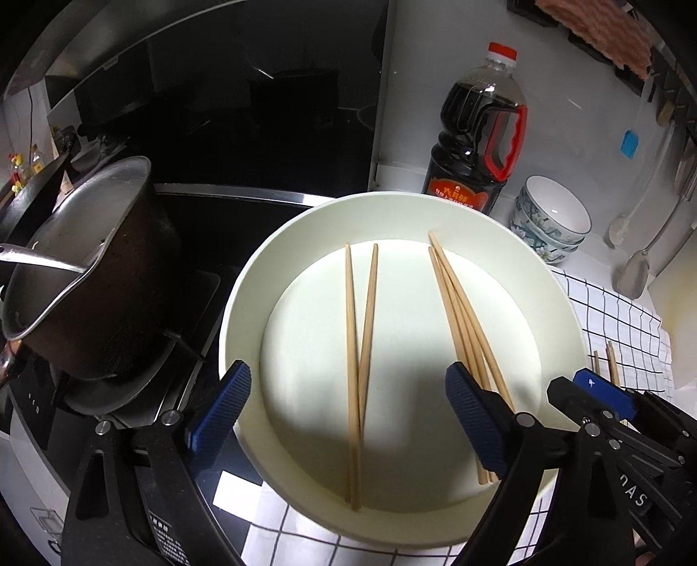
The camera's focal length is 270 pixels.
**Give me the range from the camera to the spot at pixel (x=323, y=489).**
14.7 cm

**Give me the range from the camera to the spot at pixel (x=177, y=431).**
6.1 cm

**Give me the range from the camera to the spot at pixel (x=434, y=477).**
15.7 cm

**Give me the range from the camera to the spot at pixel (x=538, y=174).**
31.2 cm

**Give me the range from the camera to the spot at pixel (x=348, y=485).**
15.1 cm

**Give me the range from the camera to the spot at pixel (x=204, y=447).**
6.3 cm

**Check: the spot at pixel (x=264, y=377) nearer than 9.9 cm to camera?**
no

